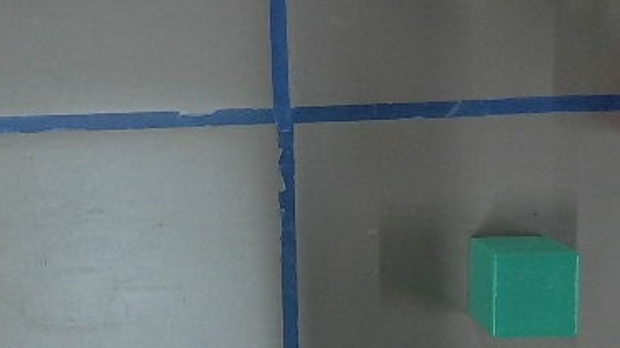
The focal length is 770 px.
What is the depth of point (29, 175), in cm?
47.3
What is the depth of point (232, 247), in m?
0.480
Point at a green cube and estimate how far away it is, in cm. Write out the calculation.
Location: (524, 275)
Endpoints: (470, 287), (577, 287)
Size in pixels = 577 − 470 = 107 px
Physical size ≈ 6.0 cm
Depth = focal length × physical size / size in pixels = 770 × 6.0 / 107 = 43.2 cm
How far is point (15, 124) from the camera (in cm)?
46.8
